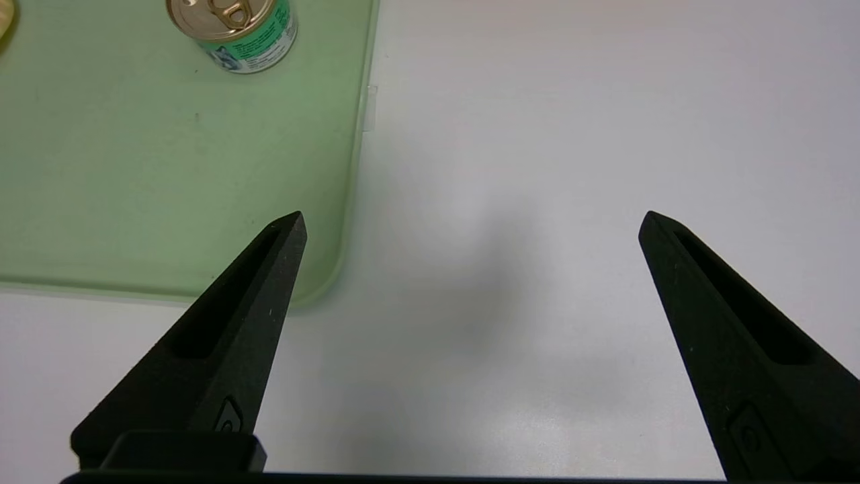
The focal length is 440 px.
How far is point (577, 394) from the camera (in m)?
0.22
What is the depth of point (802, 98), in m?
0.26
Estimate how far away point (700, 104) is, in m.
0.26
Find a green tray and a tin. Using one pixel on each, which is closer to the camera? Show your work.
Green tray: pixel (165, 150), depth ≈ 26.8 cm
Tin: pixel (243, 29), depth ≈ 24.3 cm
Compare the depths: 24.3 < 26.8
Closer: tin
